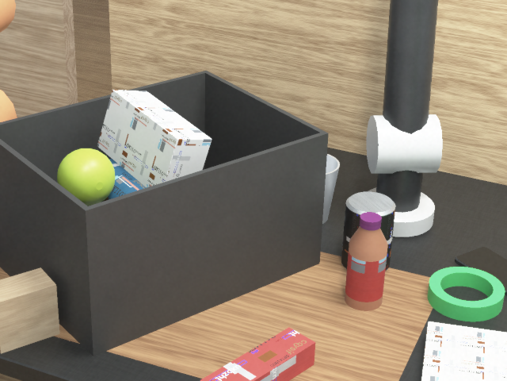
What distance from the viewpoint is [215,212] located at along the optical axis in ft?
4.662

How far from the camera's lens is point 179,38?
2014 millimetres

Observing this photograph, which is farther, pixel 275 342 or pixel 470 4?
pixel 470 4

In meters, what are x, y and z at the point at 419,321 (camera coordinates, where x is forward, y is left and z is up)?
(1.476, -0.235, -0.184)

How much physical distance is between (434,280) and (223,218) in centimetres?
33.3

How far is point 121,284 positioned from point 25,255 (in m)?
0.189

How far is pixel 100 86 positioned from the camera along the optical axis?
12.663 ft

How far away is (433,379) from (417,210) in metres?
0.428

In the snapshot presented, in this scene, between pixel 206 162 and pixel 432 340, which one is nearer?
pixel 432 340

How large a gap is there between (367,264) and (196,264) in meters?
0.238

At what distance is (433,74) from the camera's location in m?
1.827

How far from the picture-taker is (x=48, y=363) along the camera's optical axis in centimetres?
136.6

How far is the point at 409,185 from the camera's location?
65.54 inches

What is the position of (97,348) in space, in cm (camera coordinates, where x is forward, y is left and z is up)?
(138.1, 20.7, -20.8)

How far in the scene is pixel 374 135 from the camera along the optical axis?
1.646 metres

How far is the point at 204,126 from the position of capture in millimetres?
1744
